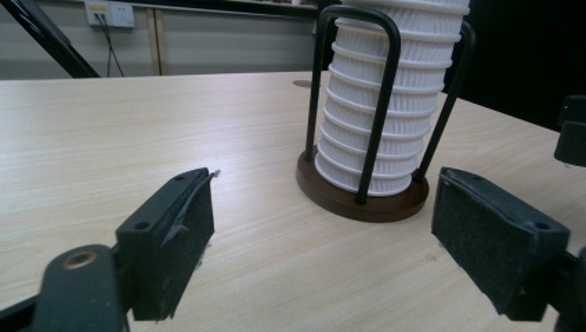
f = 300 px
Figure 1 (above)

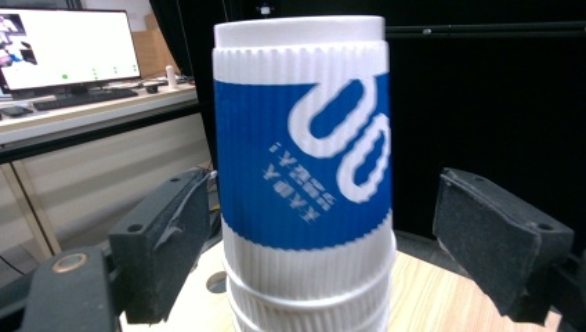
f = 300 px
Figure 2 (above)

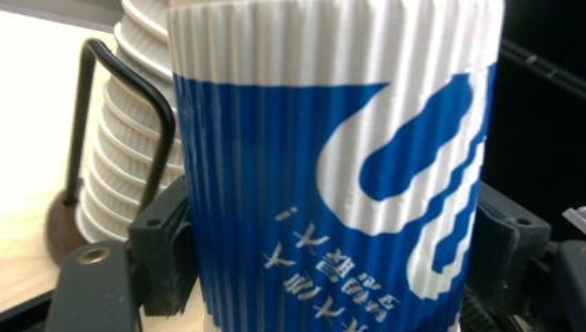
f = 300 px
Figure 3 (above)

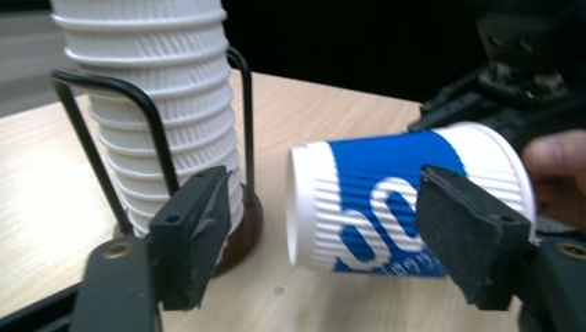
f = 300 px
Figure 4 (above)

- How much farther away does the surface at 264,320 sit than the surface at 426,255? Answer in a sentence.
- Compared with the surface at 426,255, the surface at 264,320 is farther from the lens by 5.3 centimetres.
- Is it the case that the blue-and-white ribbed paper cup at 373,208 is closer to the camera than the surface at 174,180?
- Yes
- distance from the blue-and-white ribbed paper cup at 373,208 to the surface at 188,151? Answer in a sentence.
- The blue-and-white ribbed paper cup at 373,208 and the surface at 188,151 are 10.1 centimetres apart.
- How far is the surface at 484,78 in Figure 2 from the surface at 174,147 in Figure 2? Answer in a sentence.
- Measured point to point, the surface at 484,78 in Figure 2 and the surface at 174,147 in Figure 2 are 158.3 centimetres apart.
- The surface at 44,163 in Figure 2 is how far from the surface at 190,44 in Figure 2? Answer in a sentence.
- The vector from the surface at 190,44 in Figure 2 to the surface at 44,163 in Figure 2 has a length of 80.9 centimetres.
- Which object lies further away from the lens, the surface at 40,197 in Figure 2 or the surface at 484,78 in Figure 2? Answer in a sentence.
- Checking the surface at 40,197 in Figure 2 against the surface at 484,78 in Figure 2, the farther from the camera turns out to be the surface at 40,197 in Figure 2.
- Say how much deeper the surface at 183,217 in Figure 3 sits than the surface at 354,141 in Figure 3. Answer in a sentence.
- The range offset of the surface at 183,217 in Figure 3 beyond the surface at 354,141 in Figure 3 is 2.9 centimetres.
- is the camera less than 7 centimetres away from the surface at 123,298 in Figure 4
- Yes
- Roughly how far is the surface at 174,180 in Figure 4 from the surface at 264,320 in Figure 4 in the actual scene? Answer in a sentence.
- The surface at 264,320 in Figure 4 lies at a distance from the surface at 174,180 in Figure 4 of about 9.4 centimetres.
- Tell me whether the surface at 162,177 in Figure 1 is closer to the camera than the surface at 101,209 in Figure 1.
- No
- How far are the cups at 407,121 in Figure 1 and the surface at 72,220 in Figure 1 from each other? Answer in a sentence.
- The actual distance between the cups at 407,121 in Figure 1 and the surface at 72,220 in Figure 1 is close to 21.5 centimetres.
